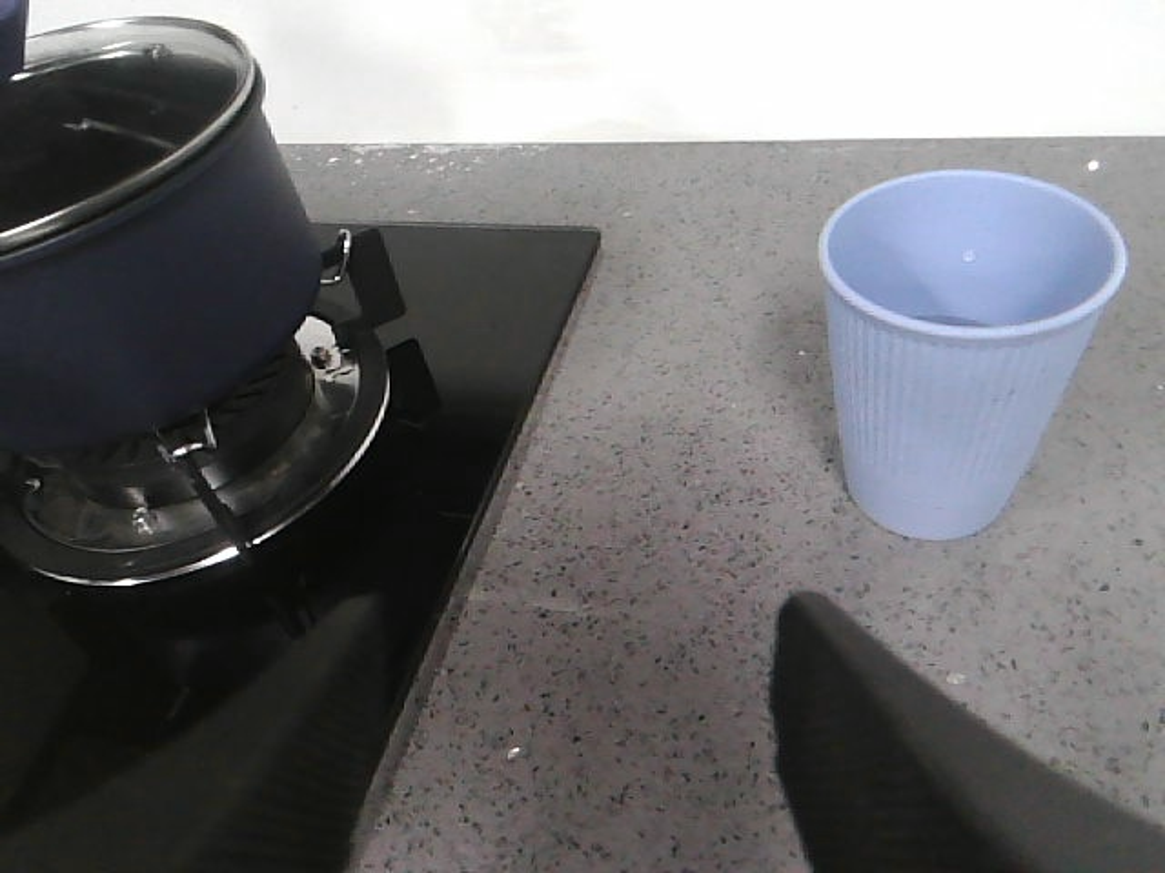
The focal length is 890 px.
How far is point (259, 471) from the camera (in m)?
0.368
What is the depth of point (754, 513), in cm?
33.7
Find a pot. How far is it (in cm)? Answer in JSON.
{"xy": [130, 273], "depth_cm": 28.0}
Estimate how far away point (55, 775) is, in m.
0.296
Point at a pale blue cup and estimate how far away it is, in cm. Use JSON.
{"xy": [965, 346], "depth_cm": 23.3}
